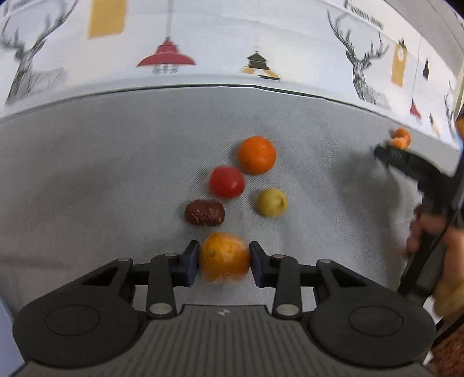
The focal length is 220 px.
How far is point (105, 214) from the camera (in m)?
0.159
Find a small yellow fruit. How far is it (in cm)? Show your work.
Location: (273, 202)
Endpoints: (256, 202), (287, 202)
Apparent size = 287 − 256 = 31 px
Real size ≈ 2.7 cm
Depth = focal length × real size ÷ apparent size = 220 × 2.7 ÷ 31 = 19.2 cm
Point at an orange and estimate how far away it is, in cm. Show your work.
Location: (257, 153)
Endpoints: (239, 163), (274, 147)
Apparent size = √((274 − 239)² + (163 − 147)²) = 38 px
Real size ≈ 3.5 cm
Depth = focal length × real size ÷ apparent size = 220 × 3.5 ÷ 38 = 20.3 cm
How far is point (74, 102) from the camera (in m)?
0.200
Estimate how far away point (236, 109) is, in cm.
23.4
